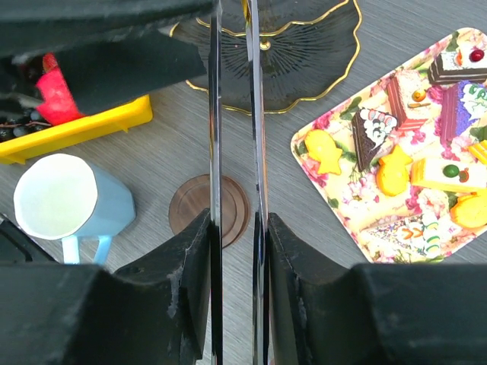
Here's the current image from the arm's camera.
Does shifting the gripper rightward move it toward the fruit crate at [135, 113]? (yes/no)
no
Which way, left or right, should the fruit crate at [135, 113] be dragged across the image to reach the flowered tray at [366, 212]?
right
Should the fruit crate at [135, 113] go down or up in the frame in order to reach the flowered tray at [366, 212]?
down
